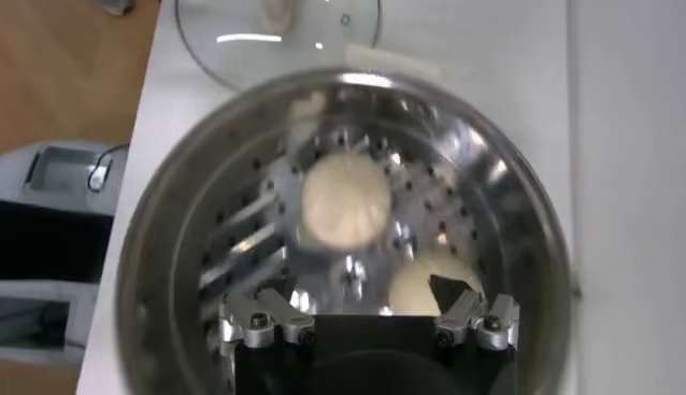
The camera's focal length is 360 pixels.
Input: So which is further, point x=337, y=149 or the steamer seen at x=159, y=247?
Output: My answer is point x=337, y=149.
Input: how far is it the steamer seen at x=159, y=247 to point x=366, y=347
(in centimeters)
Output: Just about 17.8 cm.
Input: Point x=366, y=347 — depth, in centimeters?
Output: Roughly 14.4 cm.
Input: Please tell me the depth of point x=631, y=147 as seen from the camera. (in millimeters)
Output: 488 mm, roughly.
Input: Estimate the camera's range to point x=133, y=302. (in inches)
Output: Roughly 8.6 in.
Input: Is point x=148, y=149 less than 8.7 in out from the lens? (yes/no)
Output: No.
